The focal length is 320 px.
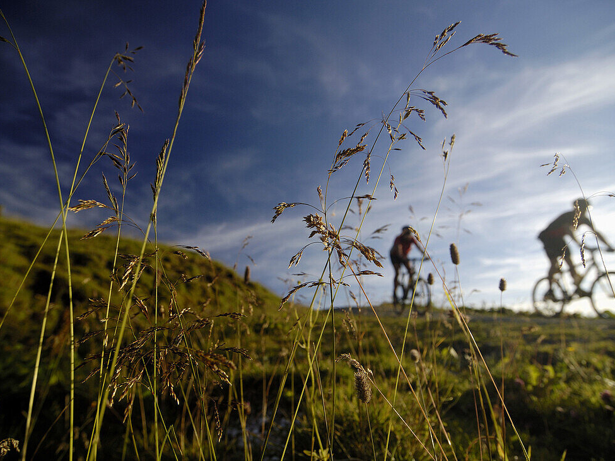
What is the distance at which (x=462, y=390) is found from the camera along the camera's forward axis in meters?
3.69

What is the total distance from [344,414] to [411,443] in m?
0.55

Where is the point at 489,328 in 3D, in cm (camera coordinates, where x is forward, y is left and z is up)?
(761, -435, -233)

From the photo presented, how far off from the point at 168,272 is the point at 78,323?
1747mm

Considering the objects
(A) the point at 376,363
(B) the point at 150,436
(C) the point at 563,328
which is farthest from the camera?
(C) the point at 563,328

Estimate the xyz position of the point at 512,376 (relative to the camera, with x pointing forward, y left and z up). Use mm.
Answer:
(4453, -2865, -2043)

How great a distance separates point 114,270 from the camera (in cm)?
121

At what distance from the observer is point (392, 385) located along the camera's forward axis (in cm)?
304

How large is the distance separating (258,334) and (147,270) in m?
4.36

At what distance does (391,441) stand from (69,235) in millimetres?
9061

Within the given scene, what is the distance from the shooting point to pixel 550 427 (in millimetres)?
3437

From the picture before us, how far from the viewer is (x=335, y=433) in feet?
7.88

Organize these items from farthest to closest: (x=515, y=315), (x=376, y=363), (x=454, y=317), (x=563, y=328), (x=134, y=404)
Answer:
(x=515, y=315) → (x=563, y=328) → (x=376, y=363) → (x=134, y=404) → (x=454, y=317)

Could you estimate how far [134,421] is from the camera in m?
3.31

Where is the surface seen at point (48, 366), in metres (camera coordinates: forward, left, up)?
(3.38, 2.64, -1.39)

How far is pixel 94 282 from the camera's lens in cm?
587

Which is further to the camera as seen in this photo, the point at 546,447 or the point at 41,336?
the point at 546,447

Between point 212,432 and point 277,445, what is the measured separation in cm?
70

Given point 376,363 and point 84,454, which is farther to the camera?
point 376,363

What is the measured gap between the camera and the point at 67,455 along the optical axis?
2671 mm

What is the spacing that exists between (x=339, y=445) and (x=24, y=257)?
6.84m

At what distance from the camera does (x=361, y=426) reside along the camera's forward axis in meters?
2.14

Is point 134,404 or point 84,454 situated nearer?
point 84,454
